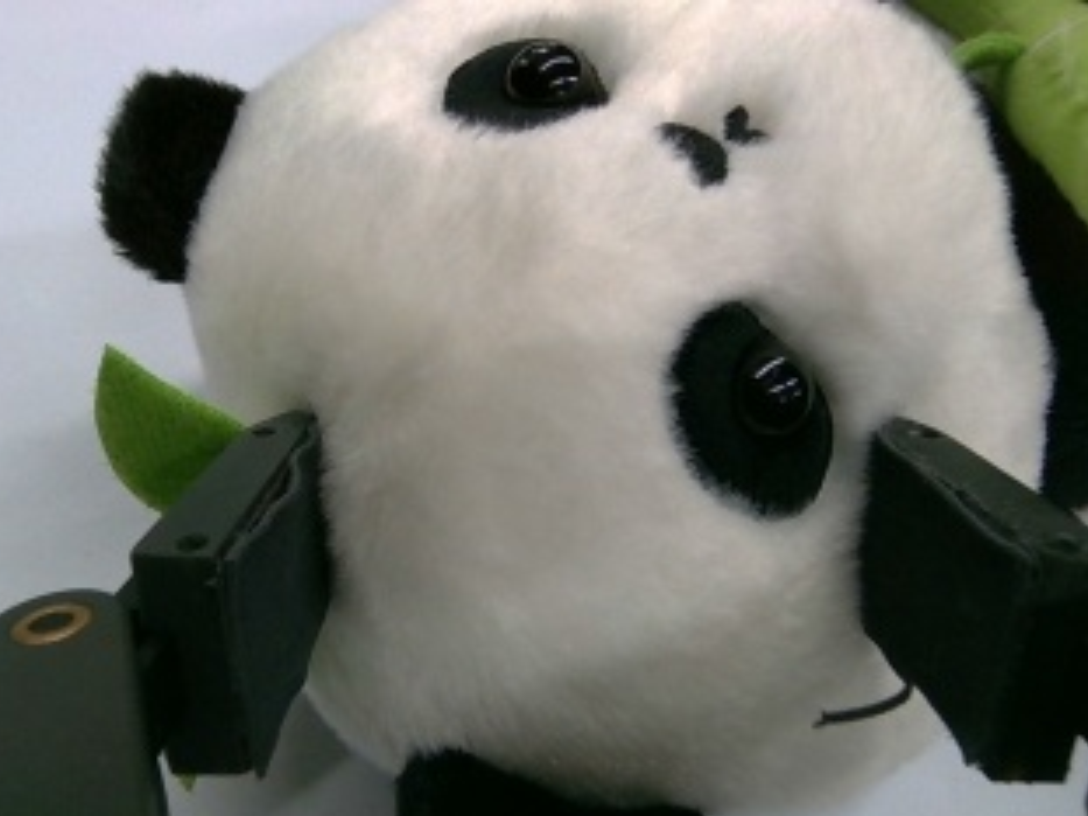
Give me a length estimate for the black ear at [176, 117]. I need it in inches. close to 1.0 inches
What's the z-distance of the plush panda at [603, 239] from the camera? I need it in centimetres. The camera is 7.7 centimetres from the plush panda at [603, 239].
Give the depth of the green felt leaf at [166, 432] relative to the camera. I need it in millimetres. Approximately 97 millimetres.
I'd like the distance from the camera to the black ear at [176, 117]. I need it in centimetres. Somewhere near 9.4 centimetres.
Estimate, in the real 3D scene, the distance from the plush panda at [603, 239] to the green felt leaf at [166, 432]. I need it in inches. Around 2.4 inches, point to point.
